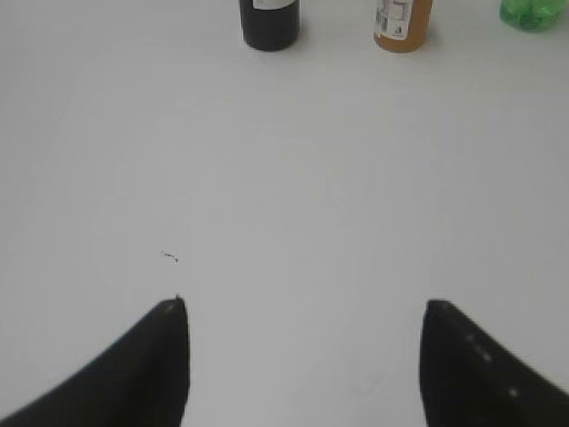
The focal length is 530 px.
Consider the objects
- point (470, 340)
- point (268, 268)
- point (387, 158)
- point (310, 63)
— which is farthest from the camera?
point (310, 63)

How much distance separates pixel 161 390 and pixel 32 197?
1.220ft

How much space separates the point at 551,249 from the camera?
0.39 meters

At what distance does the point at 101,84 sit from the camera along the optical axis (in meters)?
0.51

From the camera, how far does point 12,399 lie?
33.0 centimetres

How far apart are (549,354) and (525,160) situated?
0.568ft

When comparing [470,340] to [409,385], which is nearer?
[470,340]

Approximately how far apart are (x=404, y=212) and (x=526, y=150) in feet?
0.43

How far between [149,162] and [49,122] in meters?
0.11

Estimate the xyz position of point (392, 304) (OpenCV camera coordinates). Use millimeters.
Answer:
(74, 62, 364)

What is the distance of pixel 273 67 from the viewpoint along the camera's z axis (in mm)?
528

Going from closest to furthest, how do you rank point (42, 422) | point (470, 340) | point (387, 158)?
point (42, 422) < point (470, 340) < point (387, 158)

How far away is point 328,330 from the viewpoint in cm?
35.3

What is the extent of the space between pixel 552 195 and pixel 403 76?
0.18 m

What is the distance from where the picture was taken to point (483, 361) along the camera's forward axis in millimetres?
90

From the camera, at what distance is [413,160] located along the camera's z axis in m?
0.45

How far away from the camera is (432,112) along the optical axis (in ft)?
1.59

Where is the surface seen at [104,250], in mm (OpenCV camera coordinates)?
(-132, 27, 396)

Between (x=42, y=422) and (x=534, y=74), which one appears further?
(x=534, y=74)

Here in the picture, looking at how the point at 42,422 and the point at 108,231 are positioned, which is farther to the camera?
the point at 108,231

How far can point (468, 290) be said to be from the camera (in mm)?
369

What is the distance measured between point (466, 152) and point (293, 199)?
15.6 centimetres

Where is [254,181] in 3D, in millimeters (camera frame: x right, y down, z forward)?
(-24, -26, 435)
